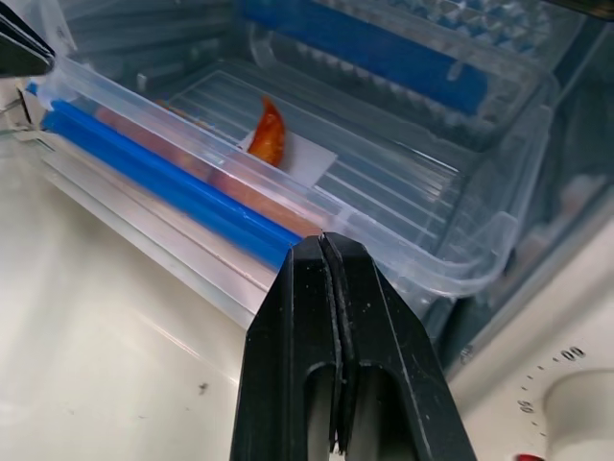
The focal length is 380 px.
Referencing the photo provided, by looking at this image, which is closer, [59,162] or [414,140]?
[59,162]

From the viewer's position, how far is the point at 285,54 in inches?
13.72

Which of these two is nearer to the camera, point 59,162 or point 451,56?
point 59,162

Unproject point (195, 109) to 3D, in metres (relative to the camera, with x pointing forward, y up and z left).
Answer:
(0.311, 0.098, 0.087)

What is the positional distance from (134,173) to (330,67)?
22.9 centimetres

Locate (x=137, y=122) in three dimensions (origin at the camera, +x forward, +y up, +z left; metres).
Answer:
(0.174, 0.049, 0.075)

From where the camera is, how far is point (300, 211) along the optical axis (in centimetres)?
13.2

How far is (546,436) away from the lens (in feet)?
0.410

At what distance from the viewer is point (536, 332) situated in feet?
0.374

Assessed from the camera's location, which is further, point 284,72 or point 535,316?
point 284,72

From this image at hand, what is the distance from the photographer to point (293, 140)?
0.307m

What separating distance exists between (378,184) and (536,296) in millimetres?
183

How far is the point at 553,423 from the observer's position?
12.0cm

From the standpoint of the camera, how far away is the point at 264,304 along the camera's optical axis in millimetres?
70

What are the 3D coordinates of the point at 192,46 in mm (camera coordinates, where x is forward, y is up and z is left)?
(305, 148, 88)

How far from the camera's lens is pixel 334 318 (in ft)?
0.213

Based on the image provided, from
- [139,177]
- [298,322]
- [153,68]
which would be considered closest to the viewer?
[298,322]

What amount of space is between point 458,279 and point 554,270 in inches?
1.18

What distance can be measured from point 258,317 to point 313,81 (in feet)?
1.058

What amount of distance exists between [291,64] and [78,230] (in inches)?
9.16

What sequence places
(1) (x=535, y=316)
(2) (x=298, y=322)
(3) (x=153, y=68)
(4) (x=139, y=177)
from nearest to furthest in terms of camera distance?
1. (2) (x=298, y=322)
2. (1) (x=535, y=316)
3. (4) (x=139, y=177)
4. (3) (x=153, y=68)

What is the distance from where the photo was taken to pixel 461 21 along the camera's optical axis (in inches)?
10.57
